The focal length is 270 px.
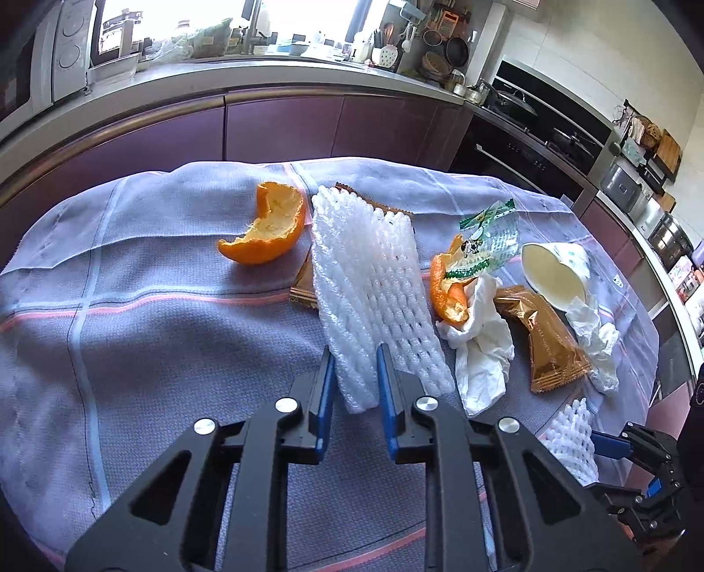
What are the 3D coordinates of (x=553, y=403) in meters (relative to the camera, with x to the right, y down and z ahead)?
(0.146, 0.089, 0.146)

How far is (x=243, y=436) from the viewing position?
0.065 metres

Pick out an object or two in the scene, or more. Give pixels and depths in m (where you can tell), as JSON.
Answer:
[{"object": "blue-grey tablecloth", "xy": [153, 330], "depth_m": 0.104}, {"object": "long white foam net", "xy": [373, 273]}, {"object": "kitchen counter", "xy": [264, 74], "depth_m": 0.369}, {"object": "small peel", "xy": [449, 295], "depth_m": 0.164}, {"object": "stove", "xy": [540, 134], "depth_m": 1.137}, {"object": "brown wrapper", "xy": [304, 287], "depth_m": 0.147}]

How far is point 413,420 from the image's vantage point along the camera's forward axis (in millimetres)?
72

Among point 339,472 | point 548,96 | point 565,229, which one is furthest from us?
point 548,96

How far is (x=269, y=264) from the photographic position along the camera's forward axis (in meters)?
0.161

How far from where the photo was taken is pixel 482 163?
4.283 ft

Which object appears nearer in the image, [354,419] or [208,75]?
[354,419]

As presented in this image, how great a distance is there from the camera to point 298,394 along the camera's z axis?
8.3cm

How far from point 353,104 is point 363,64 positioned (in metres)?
0.884

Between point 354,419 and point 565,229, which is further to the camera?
point 565,229

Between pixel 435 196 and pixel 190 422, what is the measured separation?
0.926ft

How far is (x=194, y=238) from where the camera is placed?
0.153 m

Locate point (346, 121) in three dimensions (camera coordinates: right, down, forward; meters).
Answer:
(-0.026, -0.447, 0.649)

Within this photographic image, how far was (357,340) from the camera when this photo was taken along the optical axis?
108mm

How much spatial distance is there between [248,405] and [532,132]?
5.814ft

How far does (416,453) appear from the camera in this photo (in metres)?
0.062

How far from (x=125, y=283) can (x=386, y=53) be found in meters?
1.645
